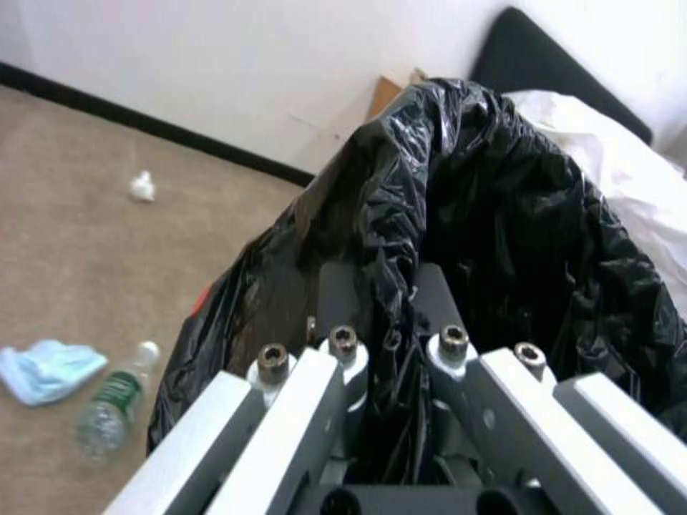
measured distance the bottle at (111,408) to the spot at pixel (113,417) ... 9 millimeters.
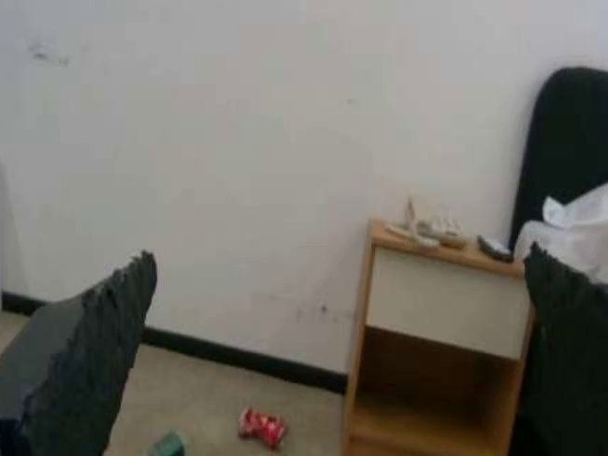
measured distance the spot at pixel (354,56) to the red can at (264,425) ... 831 millimeters.
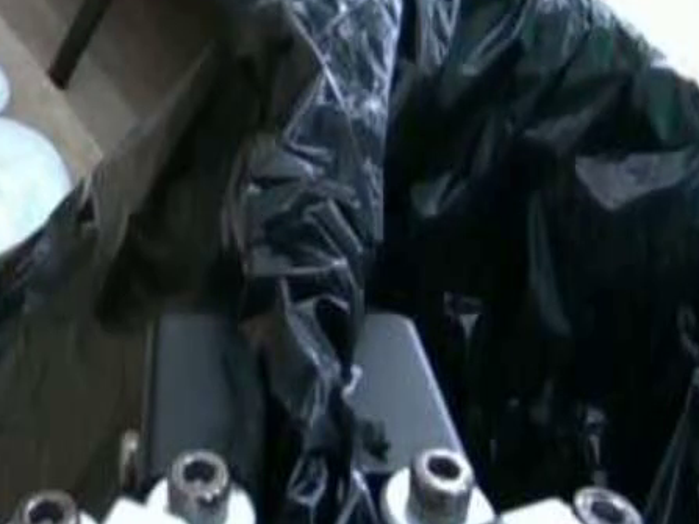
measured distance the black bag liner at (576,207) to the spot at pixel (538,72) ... 31 millimeters.
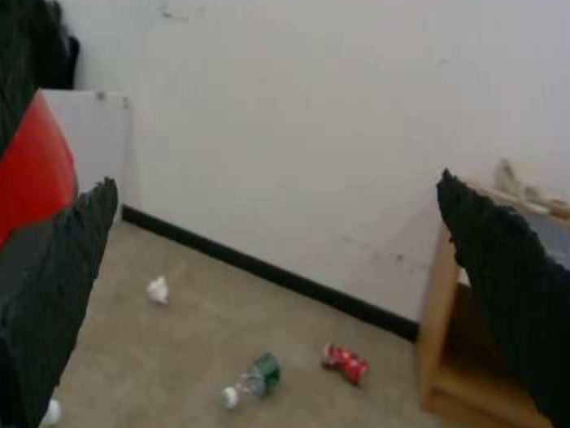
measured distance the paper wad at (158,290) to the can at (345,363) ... 556 millimeters.
